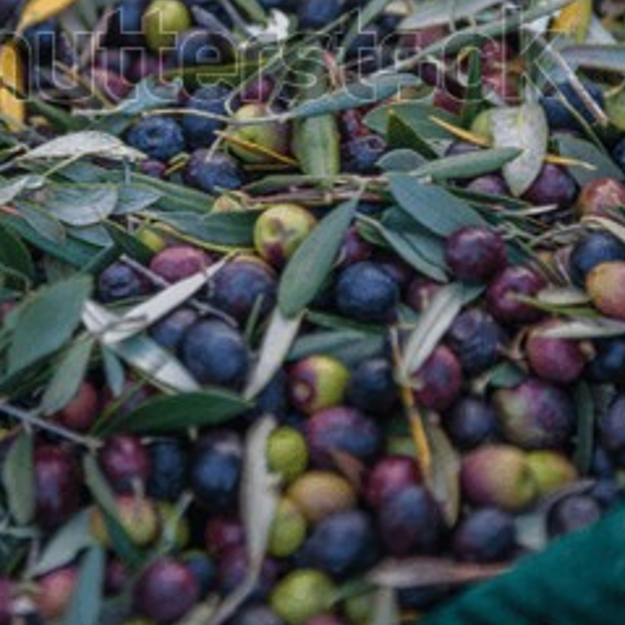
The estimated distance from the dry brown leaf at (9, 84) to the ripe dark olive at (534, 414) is 18cm.
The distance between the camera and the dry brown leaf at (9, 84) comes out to 60cm.
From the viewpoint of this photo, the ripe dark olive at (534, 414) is 52cm away.
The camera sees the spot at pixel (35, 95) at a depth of 61cm.
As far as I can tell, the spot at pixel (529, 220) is 56cm from the camera.
